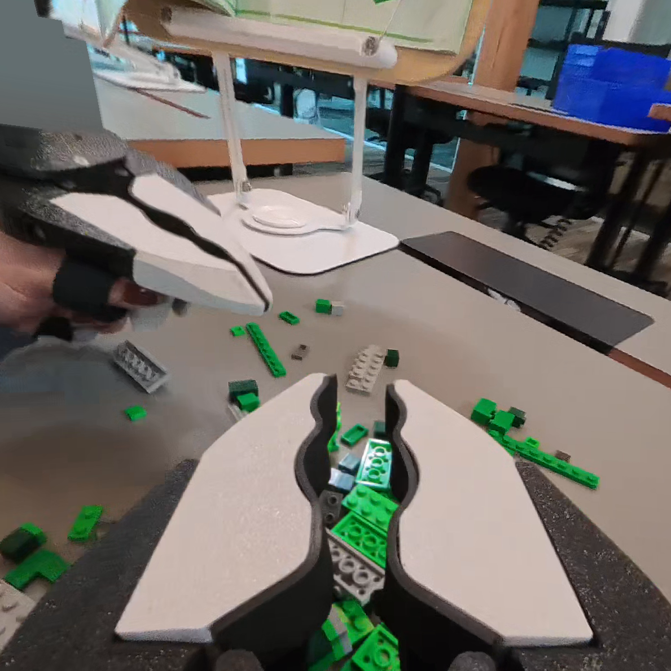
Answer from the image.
From this vantage point, how far off is the long green plate at column 266, row 350? (in cm) Round it.
Answer: 31 cm
depth of the point at column 413, row 98
(in cm) Round it.
Answer: 204 cm
nearer the camera? the white stand at column 286, row 221 or the grey plate at column 140, row 367
Answer: the grey plate
